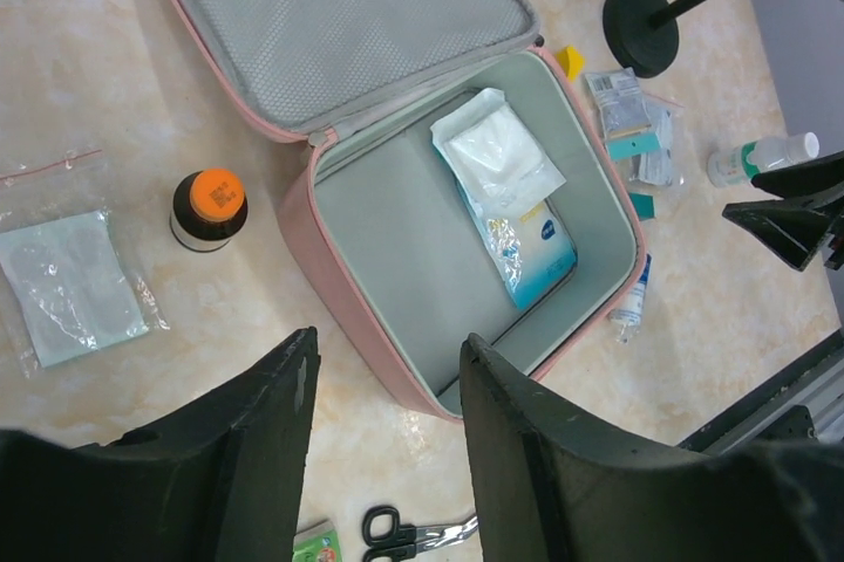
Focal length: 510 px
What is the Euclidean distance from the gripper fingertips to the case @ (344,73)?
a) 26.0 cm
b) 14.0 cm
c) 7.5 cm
a
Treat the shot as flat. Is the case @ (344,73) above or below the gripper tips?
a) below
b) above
b
